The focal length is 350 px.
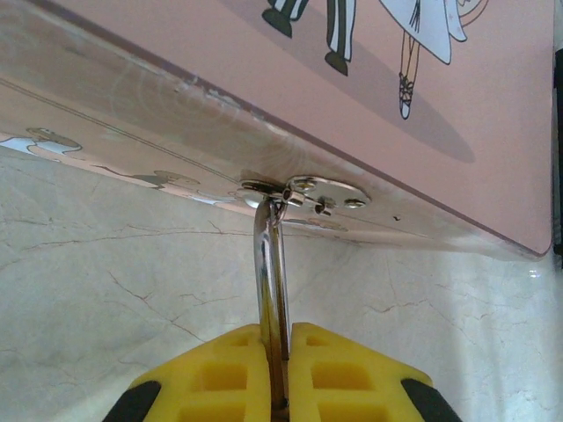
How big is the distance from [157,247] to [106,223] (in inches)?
0.79

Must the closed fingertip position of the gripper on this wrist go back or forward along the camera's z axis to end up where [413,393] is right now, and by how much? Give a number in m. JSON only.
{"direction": "back", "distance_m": 0.034}

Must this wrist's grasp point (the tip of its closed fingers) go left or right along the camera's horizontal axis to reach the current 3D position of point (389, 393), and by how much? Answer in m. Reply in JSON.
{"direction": "right", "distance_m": 0.019}

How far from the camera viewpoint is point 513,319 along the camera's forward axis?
1.108 feet

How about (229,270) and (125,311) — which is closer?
(125,311)

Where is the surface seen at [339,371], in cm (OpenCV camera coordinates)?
(1.3, 3.3, 7.1)

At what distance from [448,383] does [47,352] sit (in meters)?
0.263

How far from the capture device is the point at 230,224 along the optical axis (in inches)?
5.83

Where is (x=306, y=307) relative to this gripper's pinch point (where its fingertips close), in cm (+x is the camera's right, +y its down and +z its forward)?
(1.4, 1.2, 8.0)

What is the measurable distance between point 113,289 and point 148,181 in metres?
0.040

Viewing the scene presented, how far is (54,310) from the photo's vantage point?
0.354ft

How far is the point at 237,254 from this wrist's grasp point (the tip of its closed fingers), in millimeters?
62

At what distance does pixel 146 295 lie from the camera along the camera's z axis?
0.125 metres

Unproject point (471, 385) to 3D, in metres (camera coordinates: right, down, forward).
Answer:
(0.160, 0.142, 0.279)

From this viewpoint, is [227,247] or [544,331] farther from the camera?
[544,331]

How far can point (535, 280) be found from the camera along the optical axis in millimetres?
382

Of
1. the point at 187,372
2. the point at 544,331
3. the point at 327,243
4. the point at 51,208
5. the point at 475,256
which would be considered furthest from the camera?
the point at 544,331

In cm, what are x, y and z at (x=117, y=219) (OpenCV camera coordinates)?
(-5.6, 0.3, 12.1)

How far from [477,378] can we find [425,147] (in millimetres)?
285

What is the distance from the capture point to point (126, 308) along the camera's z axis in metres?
0.121

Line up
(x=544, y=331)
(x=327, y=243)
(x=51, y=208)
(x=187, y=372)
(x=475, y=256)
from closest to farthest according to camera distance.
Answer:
(x=187, y=372) → (x=51, y=208) → (x=327, y=243) → (x=475, y=256) → (x=544, y=331)

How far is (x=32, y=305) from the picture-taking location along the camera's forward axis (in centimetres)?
10.4

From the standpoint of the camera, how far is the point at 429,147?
86 mm

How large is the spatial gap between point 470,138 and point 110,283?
4.88 inches

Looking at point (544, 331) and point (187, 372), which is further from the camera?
point (544, 331)

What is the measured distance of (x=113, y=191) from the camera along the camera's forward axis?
0.394 ft
